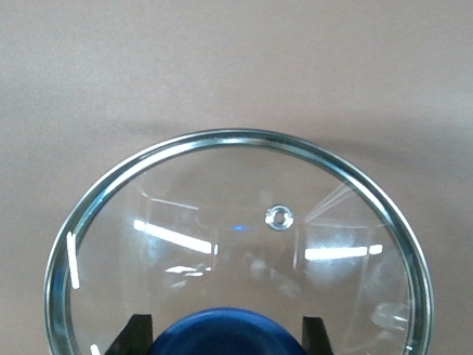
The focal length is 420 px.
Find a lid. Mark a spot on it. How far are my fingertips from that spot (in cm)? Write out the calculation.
Where the fingertips would meet: pixel (226, 352), depth ≈ 16.4 cm
Lid: pixel (254, 221), depth ≈ 26.3 cm
Forward = object depth − fingertip depth = 26.3 − 16.4 = 9.9 cm
Right of the fingertips ≈ 1.2 cm
Down from the fingertips ≈ -4.5 cm
Total distance = √(forward² + right² + down²) = √(9.9² + 1.2² + (-4.5)²) = 10.9 cm
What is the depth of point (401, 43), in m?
0.256
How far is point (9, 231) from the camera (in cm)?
28.7
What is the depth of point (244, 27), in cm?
25.8
